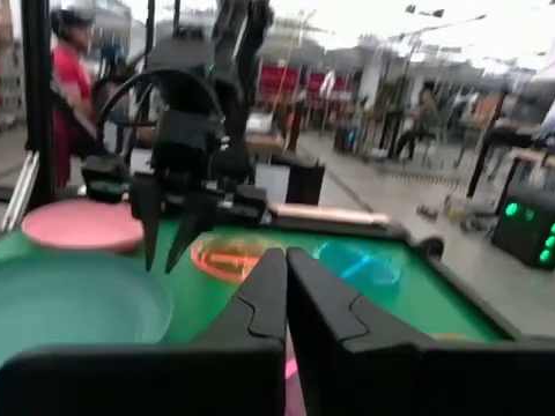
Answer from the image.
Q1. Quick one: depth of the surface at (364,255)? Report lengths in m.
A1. 0.69

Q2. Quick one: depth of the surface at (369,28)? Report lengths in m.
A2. 5.36

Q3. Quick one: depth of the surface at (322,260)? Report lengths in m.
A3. 0.66

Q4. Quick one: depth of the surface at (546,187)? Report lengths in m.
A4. 3.95

